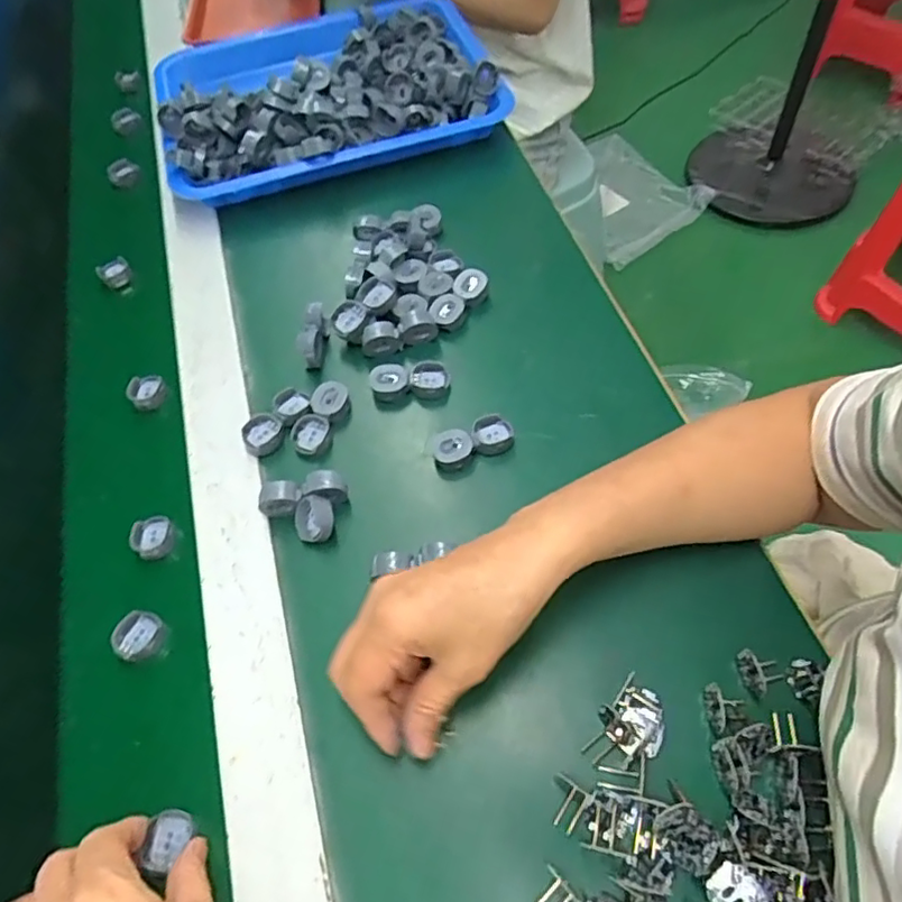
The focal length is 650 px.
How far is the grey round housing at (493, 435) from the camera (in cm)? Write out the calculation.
Endpoints: (471, 435), (514, 435)
Physical span ~ 3.0 cm
Span in the image = 514 - 471 = 43 px
Depth = focal length * physical span / span in the image = 650 * 3.0 / 43 = 45.3 cm
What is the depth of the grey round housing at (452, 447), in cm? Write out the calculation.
Endpoints: (452, 428), (452, 471)
Physical span ~ 3.0 cm
Span in the image = 471 - 428 = 43 px
Depth = focal length * physical span / span in the image = 650 * 3.0 / 43 = 45.3 cm
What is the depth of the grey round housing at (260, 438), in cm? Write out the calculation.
Endpoints: (262, 413), (262, 457)
Physical span ~ 3.2 cm
Span in the image = 457 - 413 = 44 px
Depth = focal length * physical span / span in the image = 650 * 3.2 / 44 = 47.3 cm
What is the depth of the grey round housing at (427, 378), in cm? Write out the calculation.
Endpoints: (409, 380), (450, 380)
Physical span ~ 3.1 cm
Span in the image = 450 - 409 = 41 px
Depth = focal length * physical span / span in the image = 650 * 3.1 / 41 = 49.1 cm
